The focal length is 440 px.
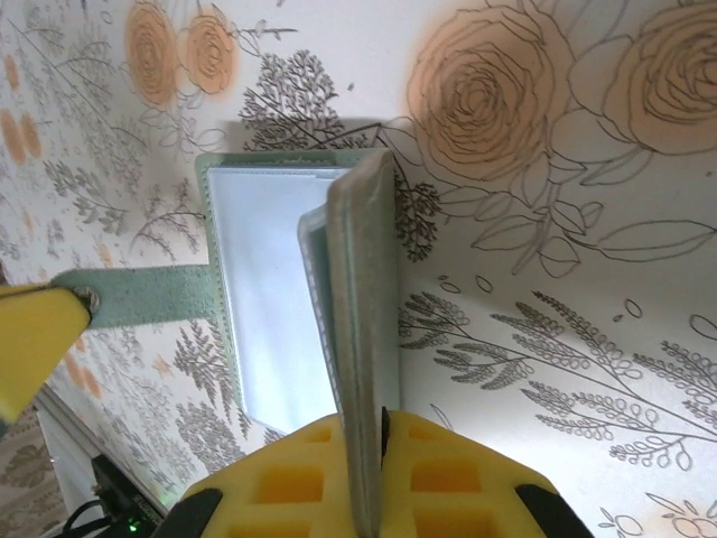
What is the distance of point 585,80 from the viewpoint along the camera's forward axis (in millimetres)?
89

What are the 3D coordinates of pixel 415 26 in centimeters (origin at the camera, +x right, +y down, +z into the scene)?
(1.3, -6.0, 10.7)

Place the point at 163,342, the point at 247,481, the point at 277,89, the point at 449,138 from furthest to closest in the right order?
the point at 163,342 → the point at 277,89 → the point at 449,138 → the point at 247,481

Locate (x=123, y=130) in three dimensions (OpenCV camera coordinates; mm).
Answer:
(-116, -67, 212)

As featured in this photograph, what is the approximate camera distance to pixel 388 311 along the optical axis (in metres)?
0.125

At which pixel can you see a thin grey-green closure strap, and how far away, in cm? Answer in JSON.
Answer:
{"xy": [146, 294], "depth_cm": 15.7}

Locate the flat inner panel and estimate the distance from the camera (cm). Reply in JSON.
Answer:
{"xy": [269, 291], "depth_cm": 14.1}

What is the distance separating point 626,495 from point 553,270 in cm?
6.0

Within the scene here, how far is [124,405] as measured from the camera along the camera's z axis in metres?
0.334

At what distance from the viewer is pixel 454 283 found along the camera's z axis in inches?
4.79

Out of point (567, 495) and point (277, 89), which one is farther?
point (277, 89)

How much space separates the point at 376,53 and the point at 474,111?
0.106 ft

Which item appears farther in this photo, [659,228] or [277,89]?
[277,89]

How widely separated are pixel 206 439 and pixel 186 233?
0.129 meters

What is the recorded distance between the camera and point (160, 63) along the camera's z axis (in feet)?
0.583

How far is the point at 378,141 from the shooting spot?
124mm

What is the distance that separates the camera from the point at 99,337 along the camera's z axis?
32.4 centimetres

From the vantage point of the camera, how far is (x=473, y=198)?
111mm

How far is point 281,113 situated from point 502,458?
0.121m
